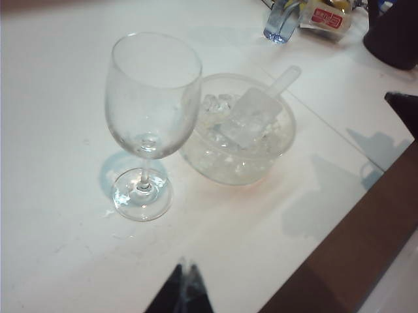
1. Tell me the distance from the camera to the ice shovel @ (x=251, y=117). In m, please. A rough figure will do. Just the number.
0.42
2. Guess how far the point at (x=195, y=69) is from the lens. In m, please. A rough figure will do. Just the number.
0.24
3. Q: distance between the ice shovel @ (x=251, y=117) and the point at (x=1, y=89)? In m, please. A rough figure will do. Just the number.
0.35
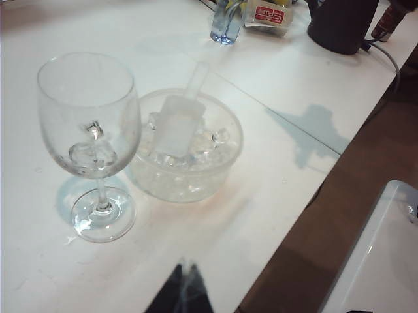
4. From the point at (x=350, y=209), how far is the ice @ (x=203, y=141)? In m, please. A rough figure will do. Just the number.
1.16
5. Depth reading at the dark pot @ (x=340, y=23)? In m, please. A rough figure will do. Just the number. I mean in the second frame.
0.73
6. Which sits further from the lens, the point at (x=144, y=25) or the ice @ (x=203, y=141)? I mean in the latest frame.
point at (x=144, y=25)
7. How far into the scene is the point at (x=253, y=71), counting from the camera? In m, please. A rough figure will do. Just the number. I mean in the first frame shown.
0.58
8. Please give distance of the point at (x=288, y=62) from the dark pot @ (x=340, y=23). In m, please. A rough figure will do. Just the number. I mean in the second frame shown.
0.18
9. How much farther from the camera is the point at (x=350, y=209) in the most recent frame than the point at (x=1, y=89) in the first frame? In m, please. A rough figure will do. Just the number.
0.95
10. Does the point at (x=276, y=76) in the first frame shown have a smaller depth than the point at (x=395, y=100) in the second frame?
Yes
